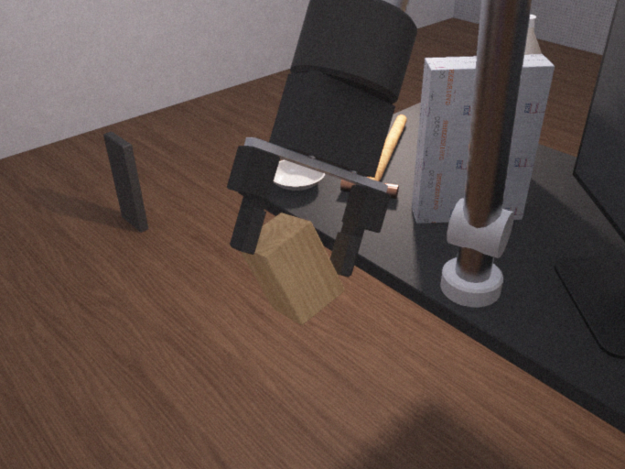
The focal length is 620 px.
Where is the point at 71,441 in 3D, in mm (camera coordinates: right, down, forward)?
(-656, 562, 1675)

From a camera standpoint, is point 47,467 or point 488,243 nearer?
point 488,243

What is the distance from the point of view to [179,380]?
6.061 feet

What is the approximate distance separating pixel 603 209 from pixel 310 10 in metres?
0.776

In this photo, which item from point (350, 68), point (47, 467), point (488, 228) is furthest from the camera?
point (47, 467)

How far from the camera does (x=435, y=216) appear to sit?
1116 mm

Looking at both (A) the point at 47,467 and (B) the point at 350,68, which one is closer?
(B) the point at 350,68

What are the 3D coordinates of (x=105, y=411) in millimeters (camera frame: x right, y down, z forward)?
(-590, 505, 1755)

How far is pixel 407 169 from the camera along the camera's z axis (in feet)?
4.234

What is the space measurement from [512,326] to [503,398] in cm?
97.5

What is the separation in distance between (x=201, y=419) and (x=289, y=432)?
253 millimetres

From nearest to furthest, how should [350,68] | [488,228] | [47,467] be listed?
[350,68]
[488,228]
[47,467]

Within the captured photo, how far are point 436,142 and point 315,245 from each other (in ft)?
2.254

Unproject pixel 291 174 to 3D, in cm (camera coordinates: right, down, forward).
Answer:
(-4.3, -12.3, 127.1)

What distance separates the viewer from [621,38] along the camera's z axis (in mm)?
929

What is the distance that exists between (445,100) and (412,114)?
535 millimetres

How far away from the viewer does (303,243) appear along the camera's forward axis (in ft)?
1.280

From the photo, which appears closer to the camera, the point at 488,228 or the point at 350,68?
the point at 350,68

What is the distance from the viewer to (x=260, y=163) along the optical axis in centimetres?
37.7

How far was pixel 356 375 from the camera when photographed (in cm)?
185.7

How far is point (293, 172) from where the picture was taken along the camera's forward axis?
1274 mm

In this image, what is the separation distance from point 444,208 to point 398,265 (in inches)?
6.24

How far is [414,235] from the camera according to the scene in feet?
3.581
